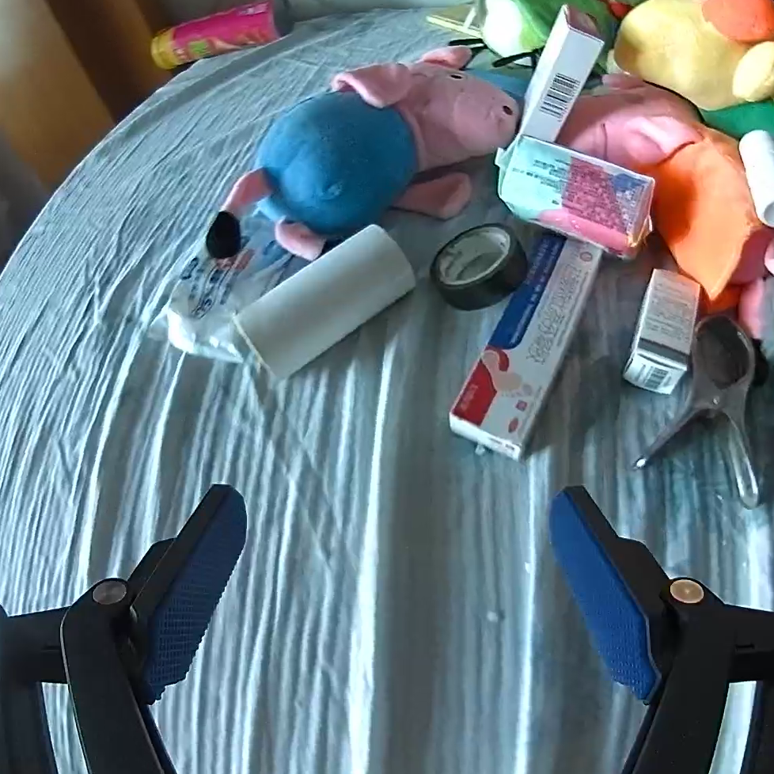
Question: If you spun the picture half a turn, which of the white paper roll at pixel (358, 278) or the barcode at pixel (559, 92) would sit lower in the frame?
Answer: the barcode

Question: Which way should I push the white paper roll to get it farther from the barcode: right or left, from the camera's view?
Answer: left

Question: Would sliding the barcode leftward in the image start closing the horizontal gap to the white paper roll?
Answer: yes

